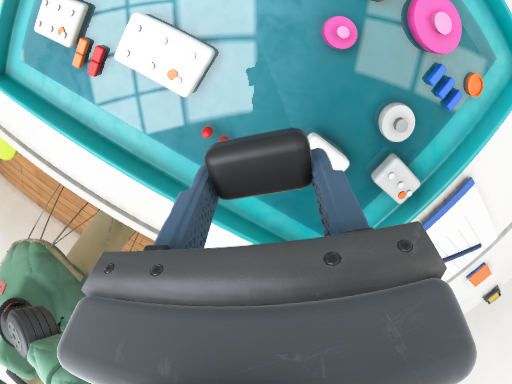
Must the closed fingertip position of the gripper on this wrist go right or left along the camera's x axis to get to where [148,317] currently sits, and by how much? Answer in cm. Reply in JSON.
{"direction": "left", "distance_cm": 3.2}

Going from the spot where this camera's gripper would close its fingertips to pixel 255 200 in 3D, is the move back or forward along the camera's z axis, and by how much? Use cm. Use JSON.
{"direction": "forward", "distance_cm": 29.2}

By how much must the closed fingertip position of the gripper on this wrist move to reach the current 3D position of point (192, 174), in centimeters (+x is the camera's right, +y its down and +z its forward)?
(-11.8, -1.7, 26.7)

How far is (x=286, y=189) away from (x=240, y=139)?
0.038 metres

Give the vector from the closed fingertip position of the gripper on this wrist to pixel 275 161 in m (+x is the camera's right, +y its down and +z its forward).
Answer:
(0.006, -0.002, -0.028)

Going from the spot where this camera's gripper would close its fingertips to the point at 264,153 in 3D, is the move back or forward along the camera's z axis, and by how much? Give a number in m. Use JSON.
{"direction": "back", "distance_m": 0.030}

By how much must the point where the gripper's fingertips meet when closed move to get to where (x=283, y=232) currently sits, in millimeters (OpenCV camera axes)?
(52, 98, 335)

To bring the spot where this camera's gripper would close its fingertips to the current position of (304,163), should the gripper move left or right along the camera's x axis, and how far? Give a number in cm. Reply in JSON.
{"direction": "right", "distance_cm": 2.1}

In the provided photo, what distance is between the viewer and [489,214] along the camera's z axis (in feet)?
1.458

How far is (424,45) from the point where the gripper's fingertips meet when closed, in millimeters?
324

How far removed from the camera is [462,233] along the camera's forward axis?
0.464 m

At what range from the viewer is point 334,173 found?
113mm

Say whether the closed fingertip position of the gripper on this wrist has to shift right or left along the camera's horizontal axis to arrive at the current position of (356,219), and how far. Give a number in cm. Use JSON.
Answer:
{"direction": "right", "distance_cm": 3.3}

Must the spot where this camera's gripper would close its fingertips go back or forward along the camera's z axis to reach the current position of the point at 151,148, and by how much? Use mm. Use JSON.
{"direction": "forward", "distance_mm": 240}

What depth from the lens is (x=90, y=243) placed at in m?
0.859

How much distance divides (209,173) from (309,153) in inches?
2.21

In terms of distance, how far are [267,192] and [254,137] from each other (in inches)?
1.26

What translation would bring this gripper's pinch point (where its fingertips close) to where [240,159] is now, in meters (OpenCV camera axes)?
(-0.012, -0.003, -0.028)

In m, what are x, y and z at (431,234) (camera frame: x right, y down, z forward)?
(0.426, 0.103, 0.467)

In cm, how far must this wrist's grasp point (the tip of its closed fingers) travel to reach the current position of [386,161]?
30.2
